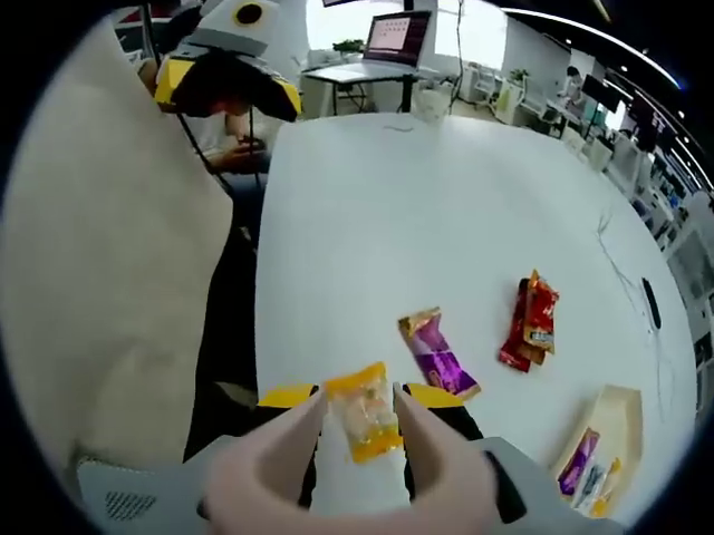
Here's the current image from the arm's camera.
Now find how far the spot at (457,213) is from the spot at (370,457). Report lengths in mm.
339 mm.

quick q: the spot at (450,180) farther from cam than the spot at (317,146)?
No.

is the spot at (522,402) further away than 80 mm from cam
Yes.

Estimate, in the real 3D scene, the distance from the spot at (302,332) to the spot at (317,146). Report lengths in mm.
482 mm.

How much distance separates the camera from the spot at (370,457), in mm?
153 mm.

Estimate how far from the lens the spot at (457,213) is. Report lengths in mm.
336 mm.

How far is the spot at (302,332) from where the picture was taken, in mm?
227 mm.

